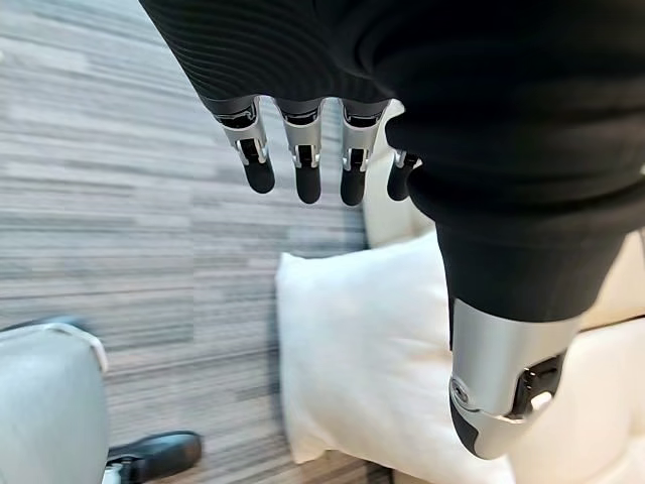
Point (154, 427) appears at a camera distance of 0.536 m.
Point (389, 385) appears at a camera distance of 0.449 m.
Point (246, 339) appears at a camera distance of 0.636 m.
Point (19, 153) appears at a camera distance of 0.518 m.
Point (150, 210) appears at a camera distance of 0.595 m.
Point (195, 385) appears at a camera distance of 0.577 m.
